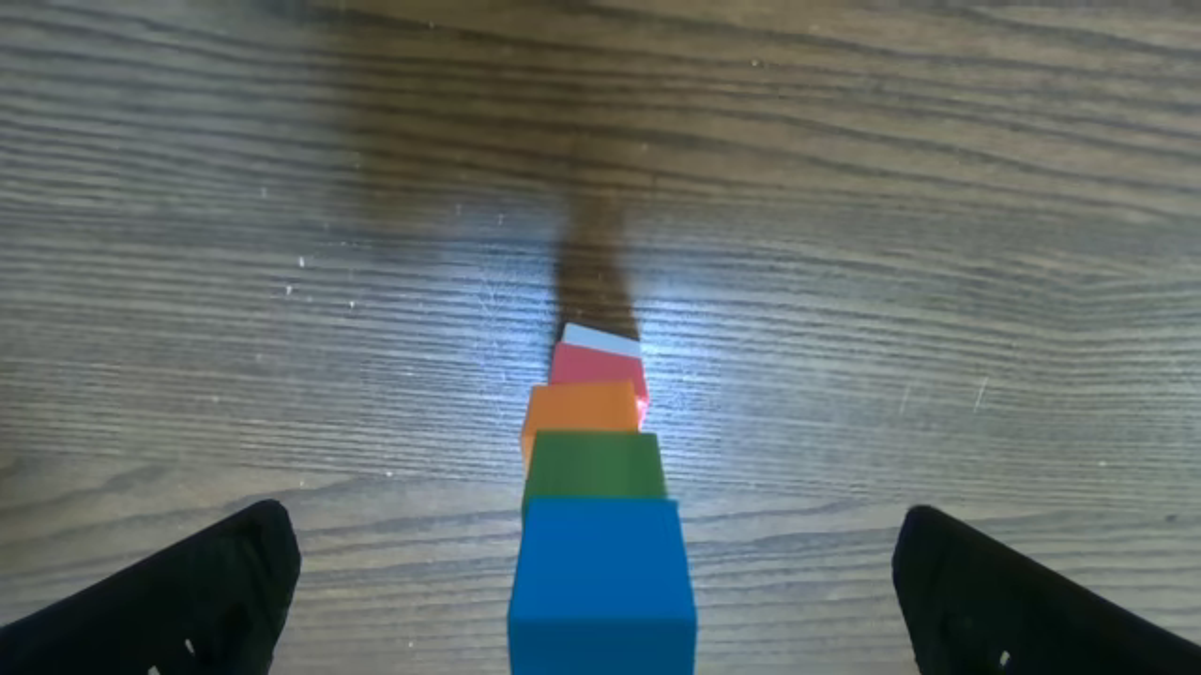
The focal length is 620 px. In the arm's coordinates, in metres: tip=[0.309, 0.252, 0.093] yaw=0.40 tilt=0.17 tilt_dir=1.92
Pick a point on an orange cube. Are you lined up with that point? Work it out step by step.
Orange cube: at (586, 407)
Where the gripper would land: (600, 454)
Offset right in the image: about -0.003 m
Offset up in the image: about 0.000 m
Image right, in the arm's axes = (cos(yaw), sin(yaw)) = (cos(0.40), sin(0.40)) = (0.921, 0.389)
Image up, in the arm's axes = (-sin(yaw), cos(yaw)) = (-0.389, 0.921)
Move = offset right * image right + offset up * image up = -0.003 * (0.921, 0.389) + 0.000 * (-0.389, 0.921) = (-0.003, -0.001) m
Target = tip + move = (0.309, 0.252) + (-0.003, -0.001) = (0.306, 0.251) m
Distance to move = sqrt((-0.003)^2 + (-0.001)^2) = 0.003 m
Lined up (within 0.02 m)? 0.003 < 0.02, so yes
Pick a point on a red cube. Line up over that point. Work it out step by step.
Red cube: at (601, 366)
Where the gripper would land: (600, 454)
Offset right in the image: about 0.001 m
Offset up in the image: about -0.001 m
Image right, in the arm's axes = (cos(yaw), sin(yaw)) = (cos(0.40), sin(0.40)) = (0.921, 0.389)
Image up, in the arm's axes = (-sin(yaw), cos(yaw)) = (-0.389, 0.921)
Move = offset right * image right + offset up * image up = 0.001 * (0.921, 0.389) + (-0.001) * (-0.389, 0.921) = (0.001, -0.001) m
Target = tip + move = (0.309, 0.252) + (0.001, -0.001) = (0.310, 0.251) m
Distance to move = sqrt(0.001^2 + (-0.001)^2) = 0.001 m
Lined up already (within 0.02 m)? 0.001 < 0.02, so yes
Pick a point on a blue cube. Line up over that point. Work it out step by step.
Blue cube: at (601, 574)
Where the gripper would land: (600, 454)
Offset right in the image: about 0.001 m
Offset up in the image: about -0.009 m
Image right, in the arm's axes = (cos(yaw), sin(yaw)) = (cos(0.40), sin(0.40)) = (0.921, 0.389)
Image up, in the arm's axes = (-sin(yaw), cos(yaw)) = (-0.389, 0.921)
Move = offset right * image right + offset up * image up = 0.001 * (0.921, 0.389) + (-0.009) * (-0.389, 0.921) = (0.004, -0.008) m
Target = tip + move = (0.309, 0.252) + (0.004, -0.008) = (0.313, 0.244) m
Distance to move = sqrt(0.004^2 + (-0.008)^2) = 0.009 m
Lined up already (within 0.02 m)? 0.009 < 0.02, so yes
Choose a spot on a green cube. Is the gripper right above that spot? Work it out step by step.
Green cube: at (595, 465)
Where the gripper would land: (600, 454)
Offset right in the image: about -0.001 m
Offset up in the image: about -0.002 m
Image right, in the arm's axes = (cos(yaw), sin(yaw)) = (cos(0.40), sin(0.40)) = (0.921, 0.389)
Image up, in the arm's axes = (-sin(yaw), cos(yaw)) = (-0.389, 0.921)
Move = offset right * image right + offset up * image up = -0.001 * (0.921, 0.389) + (-0.002) * (-0.389, 0.921) = (0.000, -0.002) m
Target = tip + move = (0.309, 0.252) + (0.000, -0.002) = (0.309, 0.250) m
Distance to move = sqrt(0.000^2 + (-0.002)^2) = 0.002 m
Lined up (within 0.02 m)? 0.002 < 0.02, so yes
